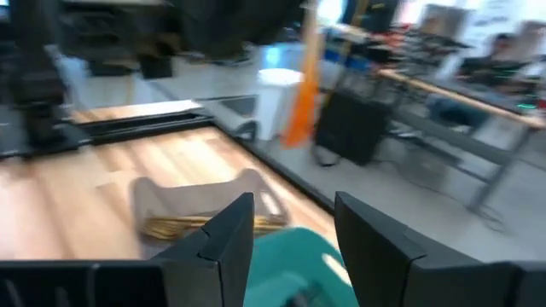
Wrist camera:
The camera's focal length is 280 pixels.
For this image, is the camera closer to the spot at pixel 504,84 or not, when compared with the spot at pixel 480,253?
no
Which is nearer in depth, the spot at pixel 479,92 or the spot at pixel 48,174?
the spot at pixel 48,174
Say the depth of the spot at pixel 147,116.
around 0.69m
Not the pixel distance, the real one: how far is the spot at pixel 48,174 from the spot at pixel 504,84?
around 3.44m
